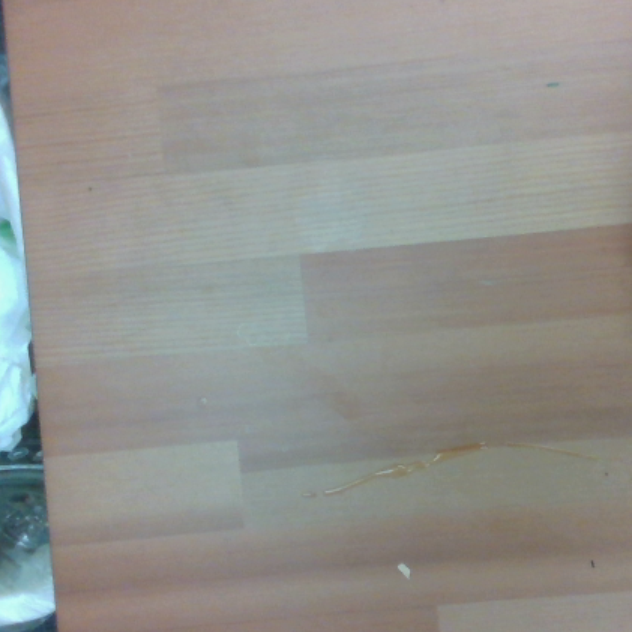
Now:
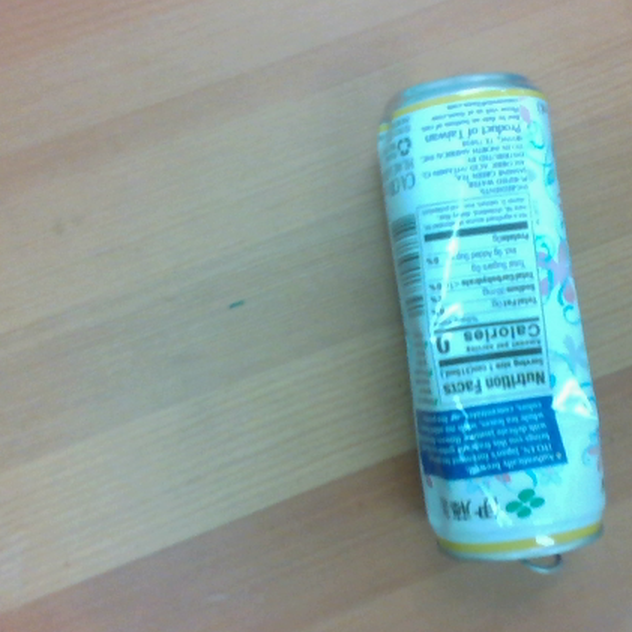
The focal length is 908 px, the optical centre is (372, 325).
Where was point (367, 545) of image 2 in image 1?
[600, 279]
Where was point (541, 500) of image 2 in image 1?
out of view
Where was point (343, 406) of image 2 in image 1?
[609, 176]
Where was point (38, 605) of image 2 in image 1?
[366, 253]
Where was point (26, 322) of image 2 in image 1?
[405, 58]
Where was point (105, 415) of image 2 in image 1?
[442, 137]
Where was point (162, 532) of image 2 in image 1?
[461, 229]
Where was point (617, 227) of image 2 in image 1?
out of view
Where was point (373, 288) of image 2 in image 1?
out of view
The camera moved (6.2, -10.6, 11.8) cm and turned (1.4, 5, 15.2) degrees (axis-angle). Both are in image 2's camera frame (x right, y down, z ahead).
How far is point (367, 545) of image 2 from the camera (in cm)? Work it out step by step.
Match in image 1: (600, 279)
Lens distortion: small
Without the rotation = (600, 279) rotated by (-1.4, -5, -15.2) degrees = (501, 255)
Shift in y = 255 - 545 = -290 px
Pixels from centre = 255 - 325 = -70 px
Depth = (focal length * move down - pixels from centre * move ahead) / shift = (908 * (-10.6) - (-70) * 11.8) / (-290) = (-9624.8 - (-826)) / (-290) = -8798.8 / (-290) = 30.3 cm
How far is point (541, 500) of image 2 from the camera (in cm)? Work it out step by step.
Match in image 1: out of view, so can't triangulate
Depth ~ 25.8 cm
